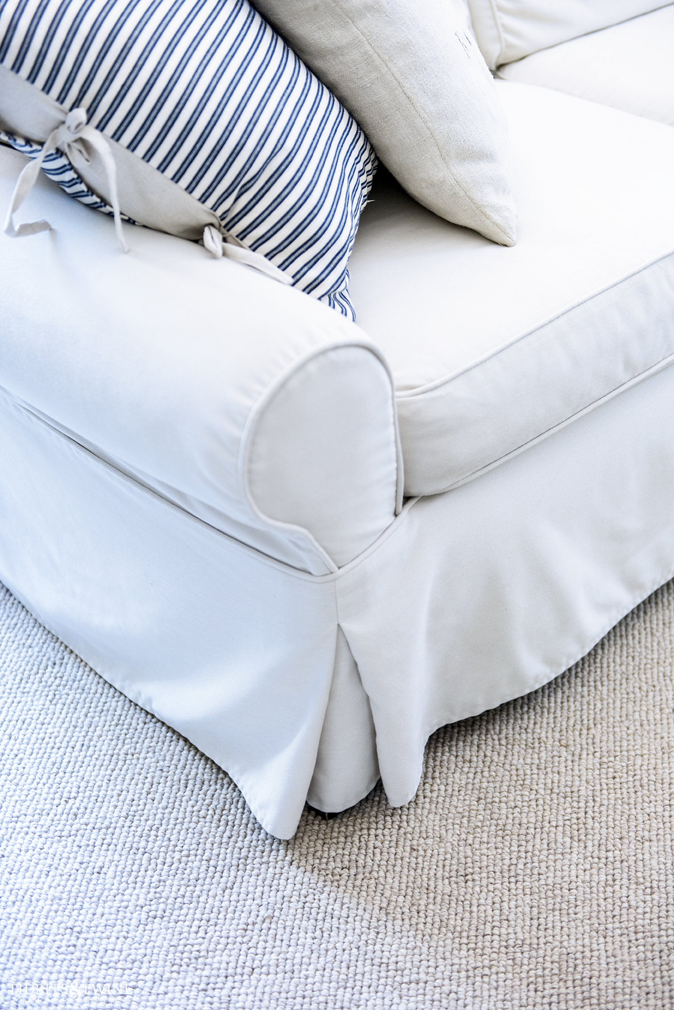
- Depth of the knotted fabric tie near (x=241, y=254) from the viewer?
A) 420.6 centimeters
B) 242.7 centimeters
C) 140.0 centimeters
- C
